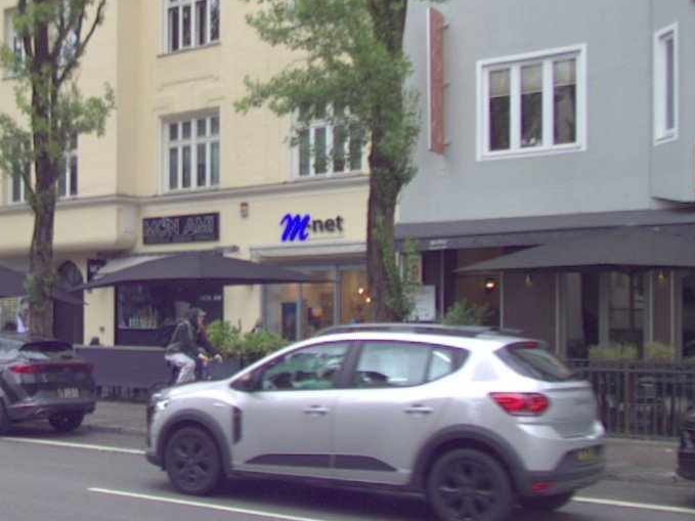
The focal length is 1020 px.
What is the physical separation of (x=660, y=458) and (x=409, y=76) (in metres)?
8.24

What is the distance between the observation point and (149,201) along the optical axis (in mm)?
27085

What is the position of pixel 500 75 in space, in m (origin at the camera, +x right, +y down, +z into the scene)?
(3.09, -3.84, 23.40)

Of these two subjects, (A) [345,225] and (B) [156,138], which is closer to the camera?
(A) [345,225]

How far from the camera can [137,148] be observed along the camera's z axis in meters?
27.6

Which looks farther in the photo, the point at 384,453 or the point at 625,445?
the point at 384,453

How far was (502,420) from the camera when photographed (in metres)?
7.98

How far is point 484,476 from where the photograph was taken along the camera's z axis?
8.14 m

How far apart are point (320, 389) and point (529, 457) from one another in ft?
5.71

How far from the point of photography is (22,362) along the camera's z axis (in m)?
13.9

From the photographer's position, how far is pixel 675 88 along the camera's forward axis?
71.4 ft

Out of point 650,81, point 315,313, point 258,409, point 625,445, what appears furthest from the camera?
point 315,313

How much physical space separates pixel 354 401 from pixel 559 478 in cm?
167

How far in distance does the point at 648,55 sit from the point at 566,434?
50.5 feet

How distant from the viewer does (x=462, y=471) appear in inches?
319

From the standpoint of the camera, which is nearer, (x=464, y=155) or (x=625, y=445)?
(x=625, y=445)

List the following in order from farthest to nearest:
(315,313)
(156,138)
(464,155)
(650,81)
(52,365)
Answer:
(156,138) → (315,313) → (464,155) → (650,81) → (52,365)

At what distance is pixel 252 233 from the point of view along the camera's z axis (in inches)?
1016

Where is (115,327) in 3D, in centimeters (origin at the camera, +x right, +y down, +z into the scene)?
(-638, 179, 2772)

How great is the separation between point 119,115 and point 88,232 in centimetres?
322

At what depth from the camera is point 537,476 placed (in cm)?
787

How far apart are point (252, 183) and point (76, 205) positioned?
17.0 ft

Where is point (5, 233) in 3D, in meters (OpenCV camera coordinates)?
(-9.93, -0.80, 28.79)
